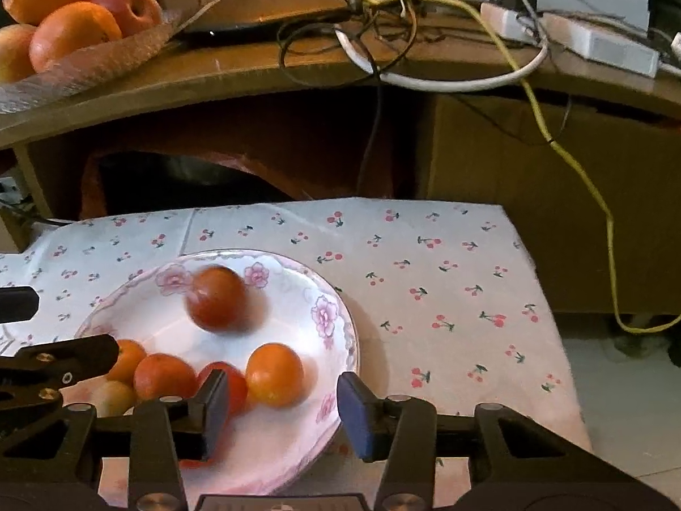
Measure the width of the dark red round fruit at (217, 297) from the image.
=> 4.0 centimetres
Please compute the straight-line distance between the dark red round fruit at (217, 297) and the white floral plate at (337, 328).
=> 7.5 centimetres
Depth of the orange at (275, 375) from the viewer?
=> 21.6 centimetres
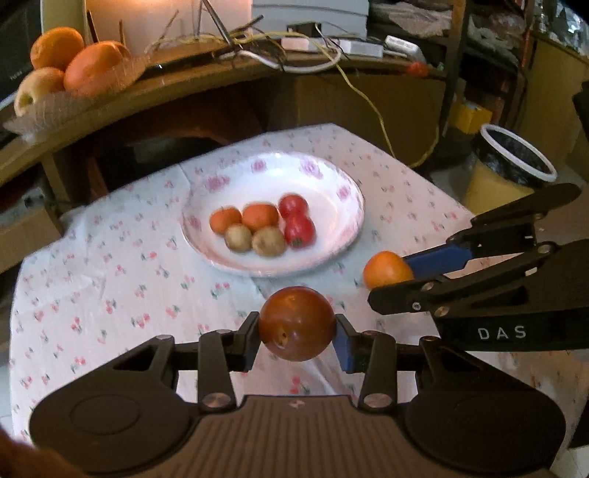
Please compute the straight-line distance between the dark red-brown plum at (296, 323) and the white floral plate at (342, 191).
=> 19.5 centimetres
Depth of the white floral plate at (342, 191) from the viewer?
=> 28.8 centimetres
